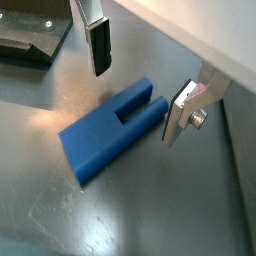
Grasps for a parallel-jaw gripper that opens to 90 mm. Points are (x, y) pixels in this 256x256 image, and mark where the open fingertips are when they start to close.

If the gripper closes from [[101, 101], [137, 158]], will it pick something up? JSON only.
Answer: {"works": true}

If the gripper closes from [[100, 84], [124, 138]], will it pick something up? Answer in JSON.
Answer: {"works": false, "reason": "finger_hits_object"}

